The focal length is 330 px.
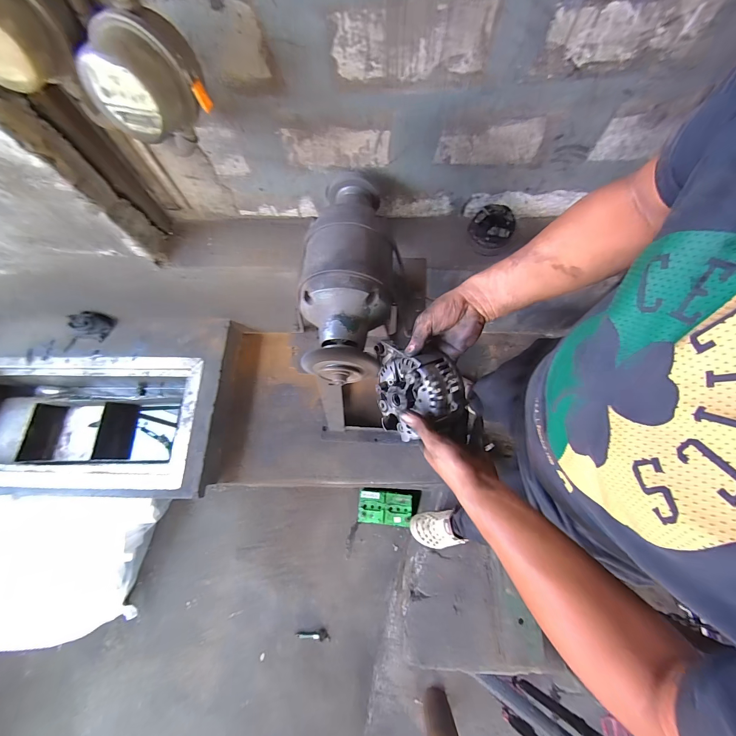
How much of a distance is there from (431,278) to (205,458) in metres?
1.107

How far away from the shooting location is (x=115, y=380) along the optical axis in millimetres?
1497

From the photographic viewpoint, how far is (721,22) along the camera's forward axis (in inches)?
24.60

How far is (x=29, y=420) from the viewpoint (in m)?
1.472

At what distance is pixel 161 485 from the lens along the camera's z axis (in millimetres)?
1238

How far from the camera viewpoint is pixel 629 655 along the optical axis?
27.9cm

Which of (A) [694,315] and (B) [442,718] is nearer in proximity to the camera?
(A) [694,315]

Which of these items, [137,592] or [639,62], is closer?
[639,62]

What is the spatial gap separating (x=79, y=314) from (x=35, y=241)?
0.505 metres

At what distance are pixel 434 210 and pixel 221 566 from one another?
86.87 inches

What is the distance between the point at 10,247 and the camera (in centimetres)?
103.5

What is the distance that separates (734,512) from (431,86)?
0.925 meters

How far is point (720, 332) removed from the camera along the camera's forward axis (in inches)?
7.88

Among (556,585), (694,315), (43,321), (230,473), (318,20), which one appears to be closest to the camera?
(694,315)

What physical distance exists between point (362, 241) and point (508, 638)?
1.438 meters

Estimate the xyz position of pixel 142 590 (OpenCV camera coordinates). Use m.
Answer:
(-1.309, 1.294, 1.896)

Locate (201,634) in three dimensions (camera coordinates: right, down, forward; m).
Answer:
(-0.951, 1.522, 1.863)

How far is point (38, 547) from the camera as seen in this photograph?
5.725ft

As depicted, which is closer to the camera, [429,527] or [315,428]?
[429,527]

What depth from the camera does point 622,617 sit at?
1.000ft

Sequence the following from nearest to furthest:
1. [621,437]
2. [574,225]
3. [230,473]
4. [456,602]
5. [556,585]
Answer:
[621,437], [556,585], [574,225], [456,602], [230,473]

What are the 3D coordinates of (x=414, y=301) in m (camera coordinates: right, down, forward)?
(0.105, -0.151, 0.744)

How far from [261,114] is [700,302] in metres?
0.974
